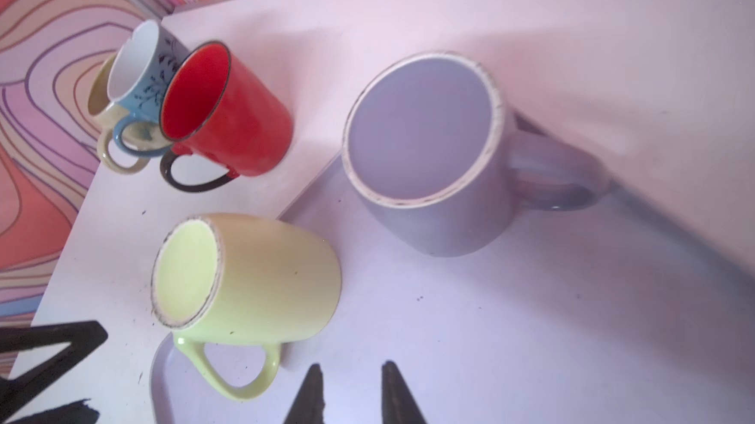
Would a student be correct in claiming the camera is closer to the red mug at column 224, row 120 than to the cream mug at column 141, row 135?
a: no b: yes
b
If this photo were rotated 180 degrees, which would then sit nearer the top edge, the blue mug at column 153, row 54 or the red mug at column 224, row 120?
a: the red mug b: the blue mug
a
After a horizontal flip of this photo, the blue mug at column 153, row 54 would be on which side of the gripper: left or right?
a: left b: right
b
To bring the cream mug at column 141, row 135 to the middle of the view, should the viewport pan left or right?
a: right b: left
b
On a round trip from its current spot to the blue mug at column 153, row 54 and back, does the gripper's outbound leg head left in the camera view?
a: yes b: no
a
As seen from the camera, a string stretched from the cream mug at column 141, row 135 to the gripper would run in which direction, left or right?
a: right b: left
a
